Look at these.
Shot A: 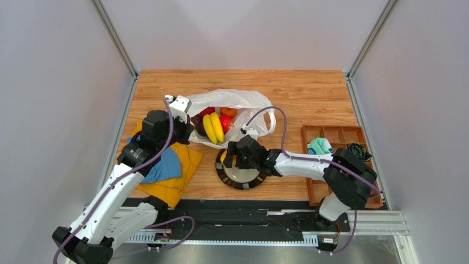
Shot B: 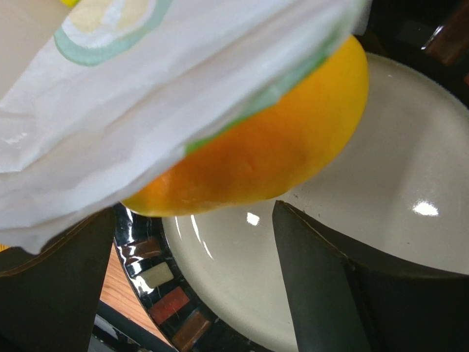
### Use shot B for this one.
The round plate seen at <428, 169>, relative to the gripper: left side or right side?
right

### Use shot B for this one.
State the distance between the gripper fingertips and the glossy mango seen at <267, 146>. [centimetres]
approximately 6.0 centimetres

